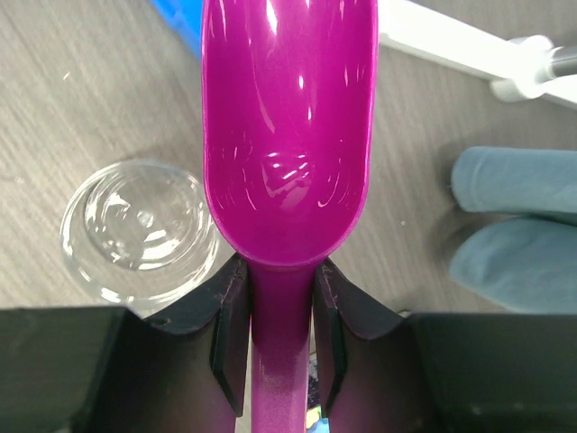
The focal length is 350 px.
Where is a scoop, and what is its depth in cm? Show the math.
Location: (289, 65)
Opposite edges: (213, 216), (358, 216)
Size in the image = 358 - 213 = 145 px
Real size ~ 4.9 cm
Distance from the camera = focal length * real size / size in the image = 350 * 4.9 / 145 = 11.8 cm
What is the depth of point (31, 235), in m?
0.221
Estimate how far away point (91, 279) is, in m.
0.240
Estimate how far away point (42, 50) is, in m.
0.205
